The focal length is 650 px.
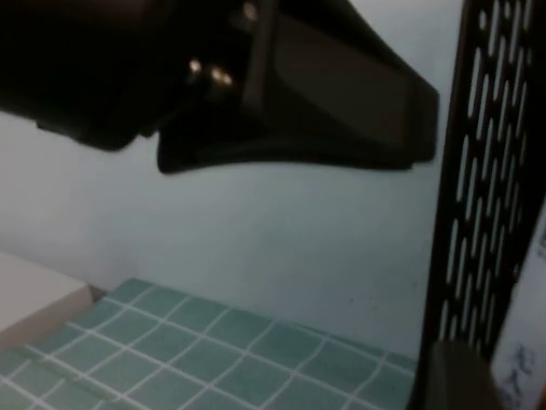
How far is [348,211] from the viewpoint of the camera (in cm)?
50.6

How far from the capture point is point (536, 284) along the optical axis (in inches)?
5.82

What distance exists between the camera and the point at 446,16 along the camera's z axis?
38.8cm

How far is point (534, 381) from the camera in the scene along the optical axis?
153 millimetres

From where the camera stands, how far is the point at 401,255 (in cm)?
49.5

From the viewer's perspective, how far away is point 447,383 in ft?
0.307

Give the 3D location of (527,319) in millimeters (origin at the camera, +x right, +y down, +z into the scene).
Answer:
(59, 27, 152)

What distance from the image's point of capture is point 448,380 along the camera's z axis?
9.5cm

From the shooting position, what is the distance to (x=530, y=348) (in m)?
0.153

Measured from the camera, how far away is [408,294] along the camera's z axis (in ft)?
1.656
